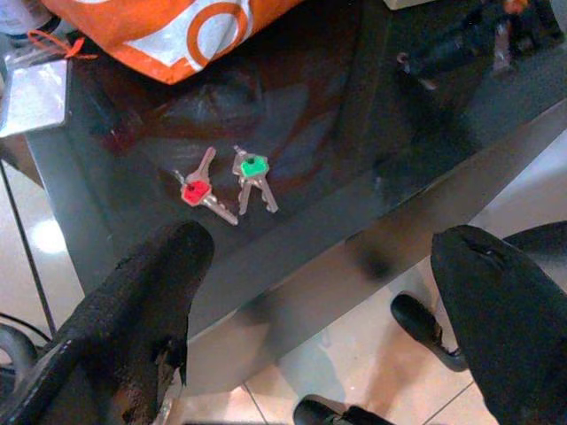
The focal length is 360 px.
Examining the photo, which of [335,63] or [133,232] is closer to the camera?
[133,232]

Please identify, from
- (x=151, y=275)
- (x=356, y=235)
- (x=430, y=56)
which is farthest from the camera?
(x=430, y=56)

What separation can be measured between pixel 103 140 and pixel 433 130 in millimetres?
260

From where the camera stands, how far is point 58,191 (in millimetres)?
272

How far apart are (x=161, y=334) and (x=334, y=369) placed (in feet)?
2.296

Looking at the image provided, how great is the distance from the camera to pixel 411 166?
0.853ft

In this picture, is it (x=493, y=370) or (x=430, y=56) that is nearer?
(x=493, y=370)

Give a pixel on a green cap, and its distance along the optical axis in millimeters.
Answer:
[252, 167], 262 millimeters

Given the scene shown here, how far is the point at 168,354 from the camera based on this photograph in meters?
0.075

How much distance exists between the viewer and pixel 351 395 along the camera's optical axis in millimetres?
694

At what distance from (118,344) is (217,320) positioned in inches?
6.90

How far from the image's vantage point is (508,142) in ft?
0.924

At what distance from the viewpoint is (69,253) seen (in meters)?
0.251

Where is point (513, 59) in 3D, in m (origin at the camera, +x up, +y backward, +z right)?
(0.130, -0.296, 0.191)

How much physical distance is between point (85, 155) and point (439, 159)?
272 mm

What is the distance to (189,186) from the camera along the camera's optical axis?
261 mm

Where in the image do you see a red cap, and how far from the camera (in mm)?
(196, 191), 259 mm

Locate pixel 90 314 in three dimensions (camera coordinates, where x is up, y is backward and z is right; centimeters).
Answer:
(-1.7, -6.1, -3.3)

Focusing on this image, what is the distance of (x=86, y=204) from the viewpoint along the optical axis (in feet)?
0.871
